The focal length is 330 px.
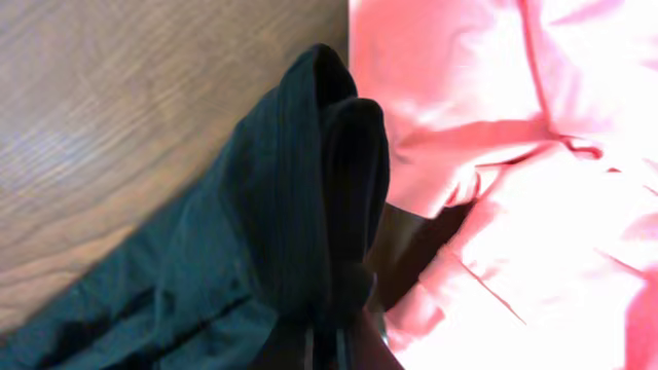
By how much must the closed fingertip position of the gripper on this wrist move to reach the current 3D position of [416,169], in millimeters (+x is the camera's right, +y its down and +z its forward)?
(46, -42, 75)

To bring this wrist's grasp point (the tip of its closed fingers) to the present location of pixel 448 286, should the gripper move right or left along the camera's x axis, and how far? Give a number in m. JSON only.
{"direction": "right", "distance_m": 0.059}

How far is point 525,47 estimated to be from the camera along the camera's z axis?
157mm

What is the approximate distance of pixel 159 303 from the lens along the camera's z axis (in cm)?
24.7

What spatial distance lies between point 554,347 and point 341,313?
0.135m

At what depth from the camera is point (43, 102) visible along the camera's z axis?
26.2 centimetres

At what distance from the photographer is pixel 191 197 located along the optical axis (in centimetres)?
22.7

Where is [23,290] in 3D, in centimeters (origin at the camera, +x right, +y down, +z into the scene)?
(-26.2, 9.3, 28.6)

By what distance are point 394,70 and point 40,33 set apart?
0.276 meters

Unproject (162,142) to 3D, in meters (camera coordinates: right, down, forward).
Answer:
(-0.113, -0.029, 0.231)

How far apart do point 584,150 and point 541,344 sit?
0.091m

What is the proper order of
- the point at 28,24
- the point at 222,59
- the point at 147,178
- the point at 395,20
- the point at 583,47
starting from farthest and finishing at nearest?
the point at 28,24 → the point at 147,178 → the point at 222,59 → the point at 395,20 → the point at 583,47

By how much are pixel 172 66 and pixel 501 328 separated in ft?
0.809

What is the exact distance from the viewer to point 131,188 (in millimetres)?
242

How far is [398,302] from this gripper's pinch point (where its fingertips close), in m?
0.095

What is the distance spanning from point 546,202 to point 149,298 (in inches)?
10.40

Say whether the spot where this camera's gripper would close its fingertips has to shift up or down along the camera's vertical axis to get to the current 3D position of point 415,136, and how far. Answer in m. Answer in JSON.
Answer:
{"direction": "up", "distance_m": 0.060}

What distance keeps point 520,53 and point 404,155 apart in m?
0.072

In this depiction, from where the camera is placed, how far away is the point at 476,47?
0.164 meters

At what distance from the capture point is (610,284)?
0.141 metres

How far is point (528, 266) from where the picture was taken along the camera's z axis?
15.0 cm

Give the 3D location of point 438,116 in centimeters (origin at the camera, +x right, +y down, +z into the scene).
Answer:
(5.8, -3.5, 17.3)

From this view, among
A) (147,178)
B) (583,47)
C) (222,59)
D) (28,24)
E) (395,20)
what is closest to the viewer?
(583,47)

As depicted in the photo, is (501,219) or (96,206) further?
(96,206)

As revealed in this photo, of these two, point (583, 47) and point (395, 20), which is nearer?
point (583, 47)

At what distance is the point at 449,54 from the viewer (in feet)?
0.553
